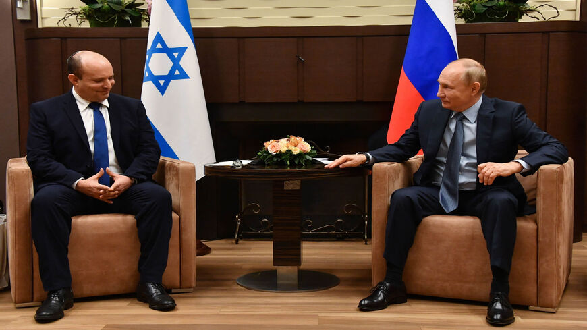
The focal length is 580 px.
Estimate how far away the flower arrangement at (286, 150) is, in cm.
290.8
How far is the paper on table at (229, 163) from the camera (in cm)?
307.5
